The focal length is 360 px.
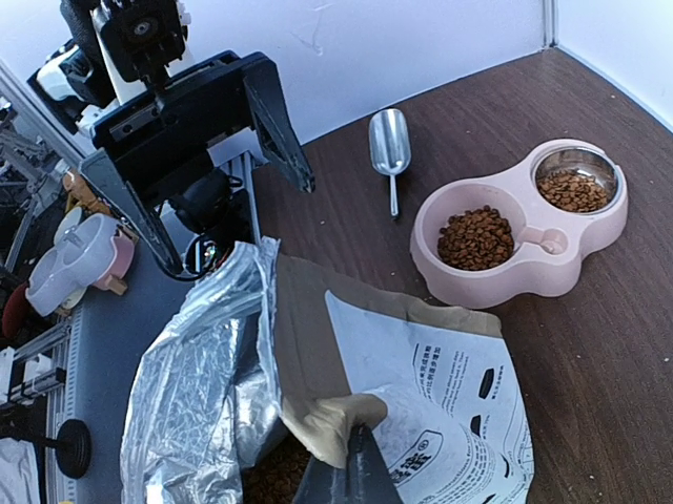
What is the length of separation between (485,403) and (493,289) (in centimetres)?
21.1

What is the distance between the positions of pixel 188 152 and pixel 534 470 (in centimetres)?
40.6

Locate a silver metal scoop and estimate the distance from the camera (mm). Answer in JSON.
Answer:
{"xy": [389, 147], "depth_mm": 497}

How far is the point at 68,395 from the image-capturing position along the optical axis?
51.4 centimetres

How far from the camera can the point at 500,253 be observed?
0.383 m

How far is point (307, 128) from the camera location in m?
0.676

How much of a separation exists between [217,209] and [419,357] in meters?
0.397

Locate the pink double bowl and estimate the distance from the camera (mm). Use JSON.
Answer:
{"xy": [547, 276], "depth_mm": 339}

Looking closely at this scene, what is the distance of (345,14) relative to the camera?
52.9 centimetres

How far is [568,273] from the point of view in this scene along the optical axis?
33.0 cm

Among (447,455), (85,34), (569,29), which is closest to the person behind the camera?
(447,455)

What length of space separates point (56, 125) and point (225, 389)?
2.236 ft

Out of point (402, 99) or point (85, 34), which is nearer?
point (85, 34)

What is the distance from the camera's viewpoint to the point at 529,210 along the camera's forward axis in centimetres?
36.6

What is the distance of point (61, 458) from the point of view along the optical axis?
1.364ft

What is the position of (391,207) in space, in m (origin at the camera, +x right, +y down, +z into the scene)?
(0.068, -0.057, 0.480)

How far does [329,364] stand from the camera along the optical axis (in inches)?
4.40

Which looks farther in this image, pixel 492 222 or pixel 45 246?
pixel 45 246

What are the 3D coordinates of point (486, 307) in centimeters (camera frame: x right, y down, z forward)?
(16.3, 6.5, 37.6)
